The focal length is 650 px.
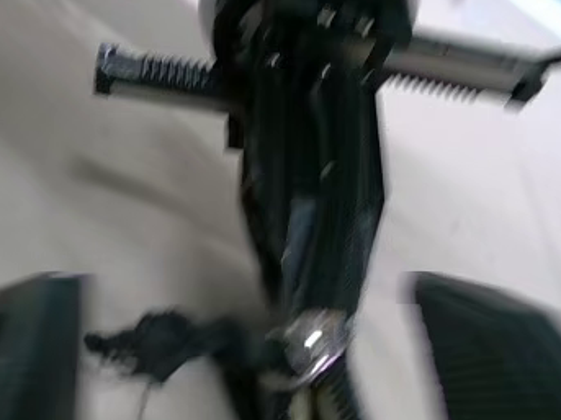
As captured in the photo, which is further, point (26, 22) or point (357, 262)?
point (26, 22)

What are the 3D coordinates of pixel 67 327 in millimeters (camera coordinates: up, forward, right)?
(-15, 78, -27)

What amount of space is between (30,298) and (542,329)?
2.48 inches

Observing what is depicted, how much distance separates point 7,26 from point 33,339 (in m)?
0.225

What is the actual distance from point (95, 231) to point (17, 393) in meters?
0.160

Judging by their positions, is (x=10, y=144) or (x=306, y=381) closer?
(x=306, y=381)

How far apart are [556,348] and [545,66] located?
13.2cm

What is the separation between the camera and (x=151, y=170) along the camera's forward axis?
0.251 m

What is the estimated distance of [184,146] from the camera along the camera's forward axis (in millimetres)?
273

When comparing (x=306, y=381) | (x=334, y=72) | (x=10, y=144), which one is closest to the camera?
(x=306, y=381)

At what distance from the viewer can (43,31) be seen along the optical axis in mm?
268

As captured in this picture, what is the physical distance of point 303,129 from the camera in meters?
0.150

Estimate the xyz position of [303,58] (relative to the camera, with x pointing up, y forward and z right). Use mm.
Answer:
(37, 160, 5)

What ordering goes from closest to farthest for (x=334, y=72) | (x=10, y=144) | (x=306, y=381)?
(x=306, y=381)
(x=334, y=72)
(x=10, y=144)

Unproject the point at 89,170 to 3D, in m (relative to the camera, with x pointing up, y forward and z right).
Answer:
(0.015, 0.232, -0.071)

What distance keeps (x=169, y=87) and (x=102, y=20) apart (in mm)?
139

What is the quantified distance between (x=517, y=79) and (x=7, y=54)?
0.184 m

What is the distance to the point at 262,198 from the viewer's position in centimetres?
15.0

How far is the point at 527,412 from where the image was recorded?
75mm

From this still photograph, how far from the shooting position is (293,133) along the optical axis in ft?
0.493

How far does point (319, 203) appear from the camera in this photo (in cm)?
13.6

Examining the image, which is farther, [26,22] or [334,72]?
[26,22]

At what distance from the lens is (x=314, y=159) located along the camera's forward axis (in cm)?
14.4
